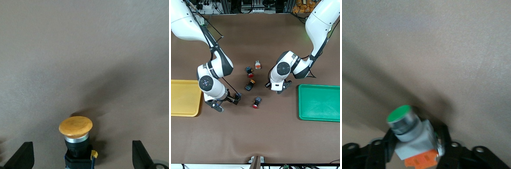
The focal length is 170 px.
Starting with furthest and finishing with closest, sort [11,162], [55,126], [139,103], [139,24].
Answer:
[55,126] → [139,103] → [139,24] → [11,162]

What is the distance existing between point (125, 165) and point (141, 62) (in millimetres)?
136

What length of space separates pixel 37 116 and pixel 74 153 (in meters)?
0.067

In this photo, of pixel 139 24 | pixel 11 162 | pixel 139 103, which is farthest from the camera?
pixel 139 103

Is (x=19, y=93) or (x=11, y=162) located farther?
(x=19, y=93)

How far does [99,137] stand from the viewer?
0.214 meters

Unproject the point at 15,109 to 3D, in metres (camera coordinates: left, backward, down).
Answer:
(0.089, -0.221, 0.032)

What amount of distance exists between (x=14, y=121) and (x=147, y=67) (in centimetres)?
18.2

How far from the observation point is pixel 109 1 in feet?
0.575

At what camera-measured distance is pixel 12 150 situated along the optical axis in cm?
23.6

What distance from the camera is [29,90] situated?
21.2 cm

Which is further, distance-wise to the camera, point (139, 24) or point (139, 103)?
point (139, 103)

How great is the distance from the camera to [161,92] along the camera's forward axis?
190 millimetres

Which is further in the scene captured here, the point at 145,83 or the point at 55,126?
the point at 55,126

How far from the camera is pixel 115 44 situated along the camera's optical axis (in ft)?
0.606

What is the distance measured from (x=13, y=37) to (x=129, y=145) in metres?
0.194

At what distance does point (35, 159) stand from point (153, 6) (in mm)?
242

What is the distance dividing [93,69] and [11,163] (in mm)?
122

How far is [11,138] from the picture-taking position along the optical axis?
232 millimetres

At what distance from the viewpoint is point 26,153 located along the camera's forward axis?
0.137m

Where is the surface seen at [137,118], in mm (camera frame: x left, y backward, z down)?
(-64, -201, 41)

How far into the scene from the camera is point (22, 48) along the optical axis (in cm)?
20.1

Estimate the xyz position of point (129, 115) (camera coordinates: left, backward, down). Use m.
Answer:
(-0.055, -0.202, 0.038)
